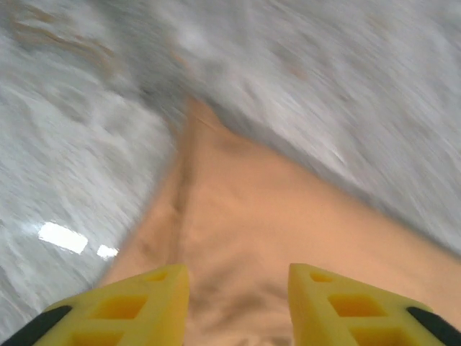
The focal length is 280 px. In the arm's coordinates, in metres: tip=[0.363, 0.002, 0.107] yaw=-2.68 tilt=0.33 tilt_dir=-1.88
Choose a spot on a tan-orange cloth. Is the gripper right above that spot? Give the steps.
Tan-orange cloth: pixel (238, 213)
Going straight down, the gripper lands at: (204, 197)
Error right in the picture ≈ 0.022 m
Error up in the picture ≈ -0.012 m
Picture right, in the arm's axes = (cos(yaw), sin(yaw)) = (cos(-2.68), sin(-2.68)) = (-0.895, -0.445)
Picture up, in the arm's axes = (-sin(yaw), cos(yaw)) = (0.445, -0.895)
Move = error right * picture right + error up * picture up = 0.022 * (-0.895, -0.445) + (-0.012) * (0.445, -0.895) = (-0.025, 0.001) m
Target = tip + move = (0.363, 0.002) + (-0.025, 0.001) = (0.338, 0.003) m
Length of the move = sqrt((-0.025)^2 + 0.001^2) = 0.025 m
Lined up (within 0.02 m)? 0.025 >= 0.02, so no
